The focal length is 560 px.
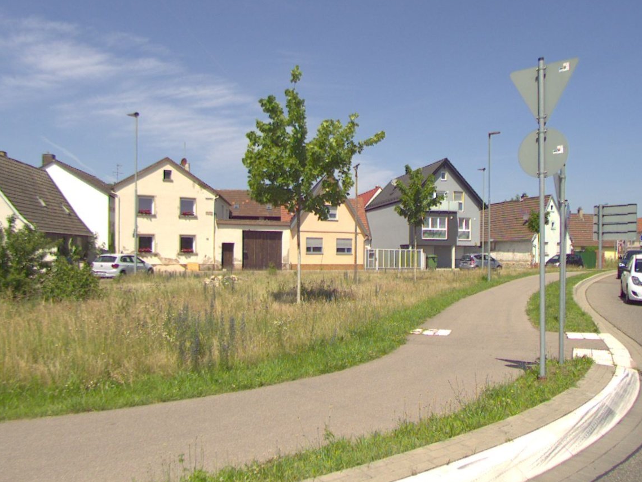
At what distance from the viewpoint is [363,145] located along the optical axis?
15088 mm

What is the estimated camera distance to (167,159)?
4119 cm

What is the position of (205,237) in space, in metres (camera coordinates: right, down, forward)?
(-8.78, -0.28, 42.37)

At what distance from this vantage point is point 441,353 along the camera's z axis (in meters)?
9.53

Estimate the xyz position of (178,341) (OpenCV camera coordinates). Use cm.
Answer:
(-195, 132, 763)

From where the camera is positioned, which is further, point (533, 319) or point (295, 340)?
point (533, 319)

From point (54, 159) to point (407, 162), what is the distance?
3444cm

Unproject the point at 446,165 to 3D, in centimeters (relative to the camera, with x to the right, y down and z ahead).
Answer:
(1281, -740, 5770)

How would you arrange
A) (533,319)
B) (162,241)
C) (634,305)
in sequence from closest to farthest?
(533,319), (634,305), (162,241)

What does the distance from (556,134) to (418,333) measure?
6144mm

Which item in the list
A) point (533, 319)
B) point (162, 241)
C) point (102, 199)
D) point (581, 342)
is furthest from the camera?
point (102, 199)

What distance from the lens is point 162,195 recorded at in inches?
1613

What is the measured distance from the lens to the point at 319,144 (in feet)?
51.2

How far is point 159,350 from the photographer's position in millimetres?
8132

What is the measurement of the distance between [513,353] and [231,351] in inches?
187

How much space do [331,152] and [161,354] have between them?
28.0 feet

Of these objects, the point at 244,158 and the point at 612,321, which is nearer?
the point at 612,321

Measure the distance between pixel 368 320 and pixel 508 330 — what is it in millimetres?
3122

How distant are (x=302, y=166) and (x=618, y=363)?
30.7ft

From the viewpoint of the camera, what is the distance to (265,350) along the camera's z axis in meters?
8.61

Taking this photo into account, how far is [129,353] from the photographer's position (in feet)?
24.9

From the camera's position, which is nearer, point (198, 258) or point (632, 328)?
point (632, 328)

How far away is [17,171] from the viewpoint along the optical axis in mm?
42046
